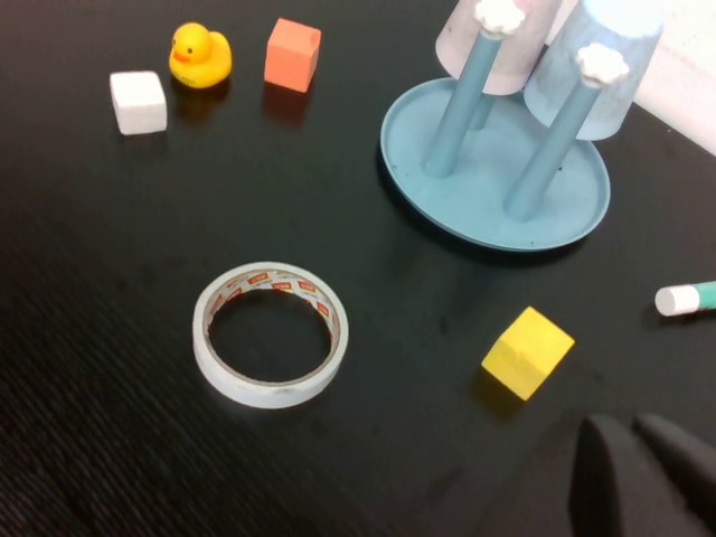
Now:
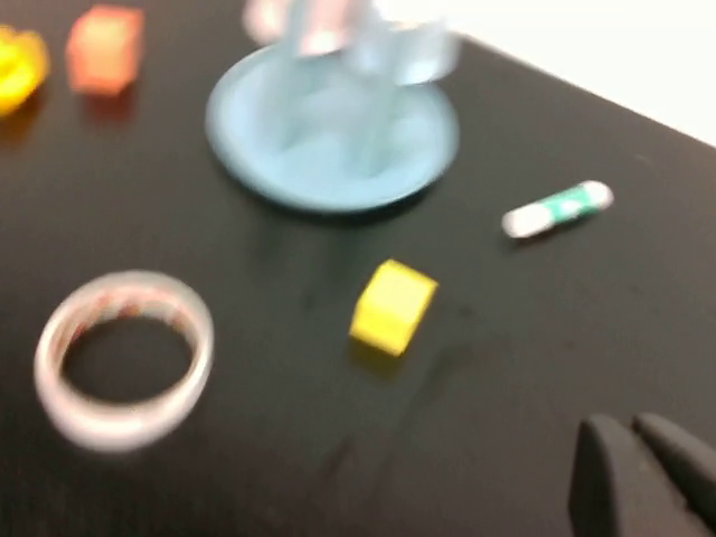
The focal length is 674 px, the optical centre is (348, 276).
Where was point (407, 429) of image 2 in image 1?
[519, 475]
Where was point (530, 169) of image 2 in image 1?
[684, 248]
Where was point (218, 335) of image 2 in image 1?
[350, 336]
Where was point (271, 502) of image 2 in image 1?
[374, 510]
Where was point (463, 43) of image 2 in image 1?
[633, 111]
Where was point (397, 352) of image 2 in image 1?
[525, 397]
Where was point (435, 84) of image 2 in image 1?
[599, 145]
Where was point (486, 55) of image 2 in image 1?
[654, 128]
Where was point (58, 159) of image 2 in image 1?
[236, 142]
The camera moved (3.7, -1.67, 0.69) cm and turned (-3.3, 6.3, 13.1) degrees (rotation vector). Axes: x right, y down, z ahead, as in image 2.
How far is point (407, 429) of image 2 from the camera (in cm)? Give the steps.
In image 1: (519, 475)
Lens distortion: small
With the camera's turn undone = (519, 475) rotated by (3.3, -6.3, -13.1) degrees = (475, 396)
Disparity in x = 475 - 407 = 68 px
Pixels from centre = 475 - 348 = 127 px
Depth = (focal length · move right - pixels from centre · move ahead) / disparity = (674 · 3.7 - 127 · 0.69) / 68 = (2493.8 - 87.63) / 68 = 2406.17 / 68 = 35.4 cm
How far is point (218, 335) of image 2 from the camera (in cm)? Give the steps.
In image 1: (350, 336)
Lens distortion: small
With the camera's turn undone = (350, 336) rotated by (3.3, -6.3, -13.1) degrees = (286, 304)
Disparity in x = 286 - 218 = 68 px
Pixels from centre = 286 - 348 = -62 px
Depth = (focal length · move right - pixels from centre · move ahead) / disparity = (674 · 3.7 - (-62) · 0.69) / 68 = (2493.8 - (-42.78)) / 68 = 2536.58 / 68 = 37.3 cm
